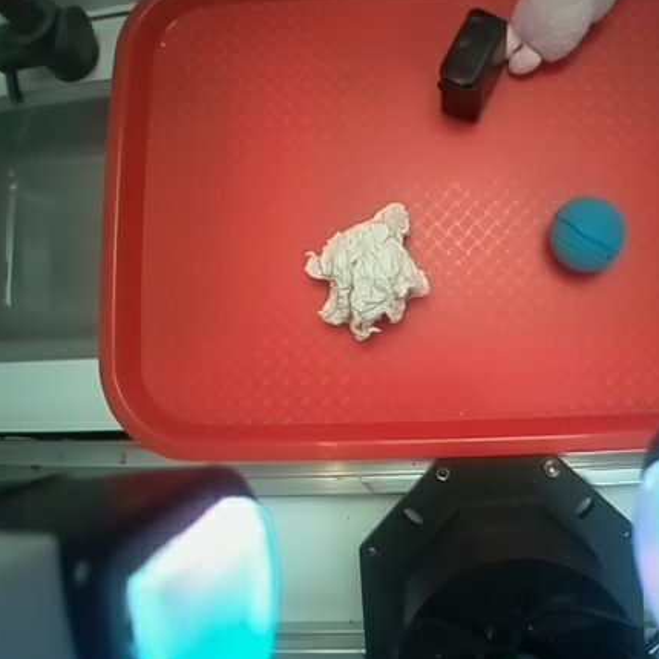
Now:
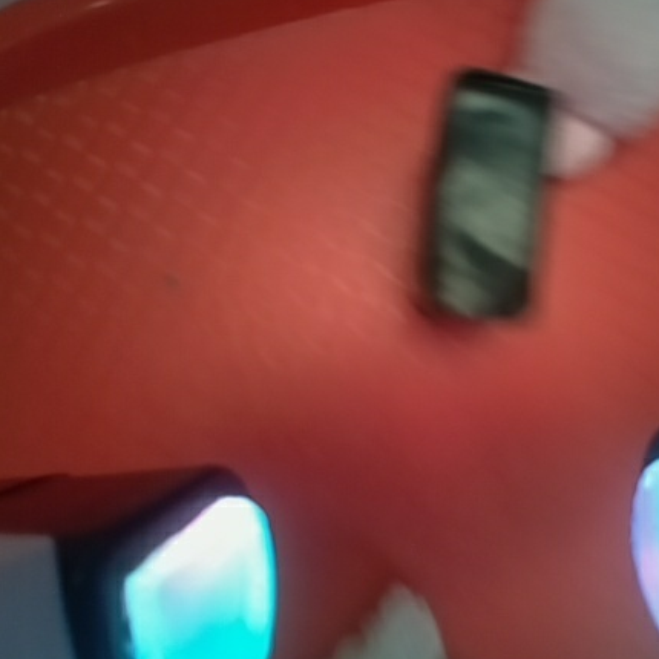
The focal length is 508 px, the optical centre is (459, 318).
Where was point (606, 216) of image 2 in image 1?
[540, 99]
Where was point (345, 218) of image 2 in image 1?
[425, 70]
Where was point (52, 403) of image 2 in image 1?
[290, 105]
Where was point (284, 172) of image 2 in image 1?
[407, 46]
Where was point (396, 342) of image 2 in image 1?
[430, 122]
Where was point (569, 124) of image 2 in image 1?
[525, 48]
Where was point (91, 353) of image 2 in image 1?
[311, 91]
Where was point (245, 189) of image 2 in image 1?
[390, 49]
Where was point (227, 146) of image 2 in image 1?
[388, 31]
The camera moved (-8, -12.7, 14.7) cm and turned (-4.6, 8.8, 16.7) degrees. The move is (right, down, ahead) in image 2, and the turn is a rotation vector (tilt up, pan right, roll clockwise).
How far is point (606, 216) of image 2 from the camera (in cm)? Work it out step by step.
Match in image 1: (540, 99)
Lens distortion: small
Without the rotation = (540, 99) rotated by (4.6, -8.8, -16.7) degrees = (389, 47)
Shift in x = 389 - 606 = -217 px
Pixels from centre = 389 - 459 = -70 px
Depth = (focal length × move right - pixels from centre × move ahead) / shift = (508 × (-8) - (-70) × 14.7) / (-217) = (-4064 - (-1029)) / (-217) = -3035 / (-217) = 14.0 cm
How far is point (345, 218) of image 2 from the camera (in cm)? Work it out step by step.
Match in image 1: (425, 70)
Lens distortion: small
Without the rotation = (425, 70) rotated by (4.6, -8.8, -16.7) degrees = (260, 42)
Shift in y = 42 - 218 = -176 px
Pixels from centre = 42 - 318 = -276 px
Depth = (focal length × move down - pixels from centre × move ahead) / shift = (508 × (-12.7) - (-276) × 14.7) / (-176) = (-6451.6 - (-4057.2)) / (-176) = -2394.4 / (-176) = 13.6 cm
